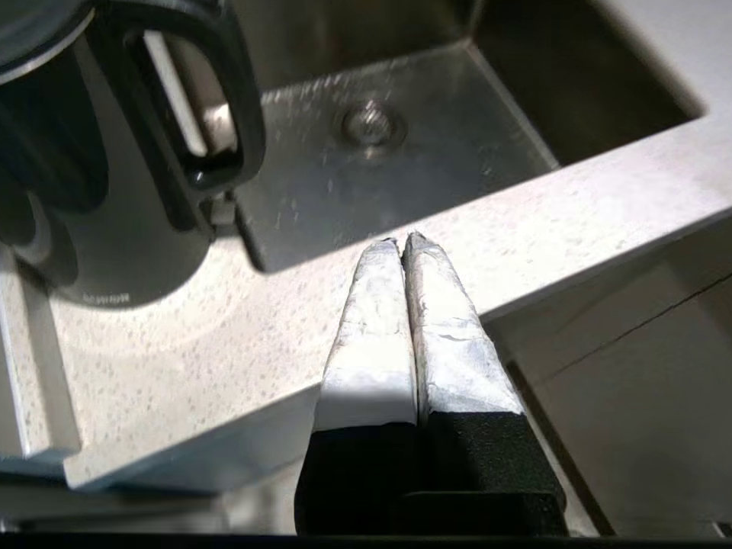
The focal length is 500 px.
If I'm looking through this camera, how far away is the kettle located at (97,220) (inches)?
About 11.7 in
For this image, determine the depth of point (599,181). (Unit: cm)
About 49.3 cm
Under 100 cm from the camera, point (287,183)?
Yes
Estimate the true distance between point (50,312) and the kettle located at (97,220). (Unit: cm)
About 13.5 cm
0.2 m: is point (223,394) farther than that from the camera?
Yes
